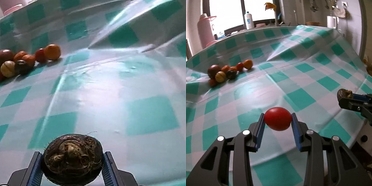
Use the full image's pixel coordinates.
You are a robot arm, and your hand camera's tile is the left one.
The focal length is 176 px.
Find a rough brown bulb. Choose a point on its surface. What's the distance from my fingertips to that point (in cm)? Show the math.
Where the fingertips would meet: pixel (73, 161), depth ≈ 12.9 cm
Rough brown bulb: pixel (72, 163), depth ≈ 10.3 cm
Ahead = object depth - fingertip depth = 10.3 - 12.9 = -2.6 cm
Right of the fingertips ≈ -0.1 cm
Down from the fingertips ≈ -0.6 cm
Straight-line distance = √(ahead² + right² + down²) = √((-2.6)² + (-0.1)² + (-0.6)²) = 2.7 cm
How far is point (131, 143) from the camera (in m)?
0.155
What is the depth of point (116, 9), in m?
0.396
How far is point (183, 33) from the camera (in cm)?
23.2
